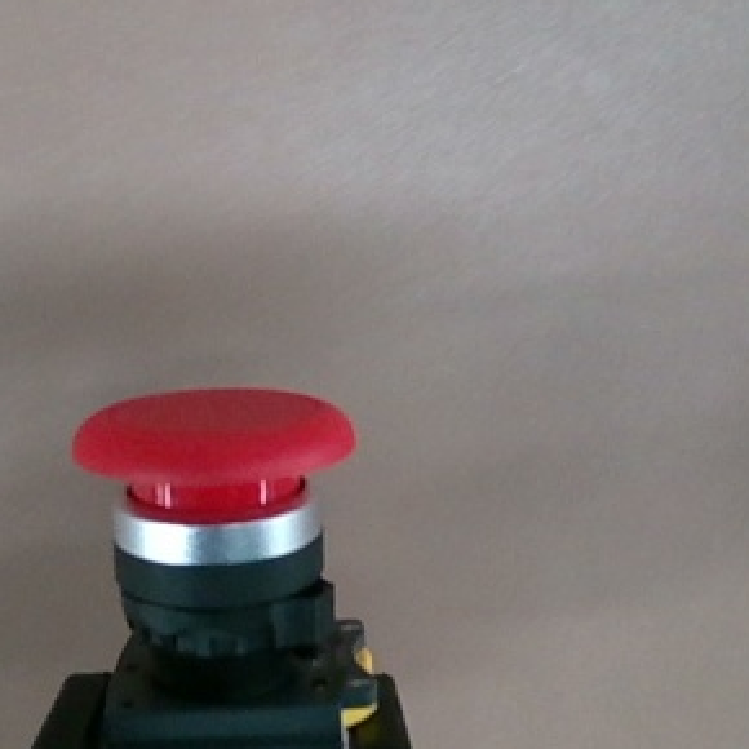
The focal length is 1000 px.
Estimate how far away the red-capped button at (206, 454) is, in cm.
13.0
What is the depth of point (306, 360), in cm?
22.6
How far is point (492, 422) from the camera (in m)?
0.228
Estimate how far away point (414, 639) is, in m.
0.237
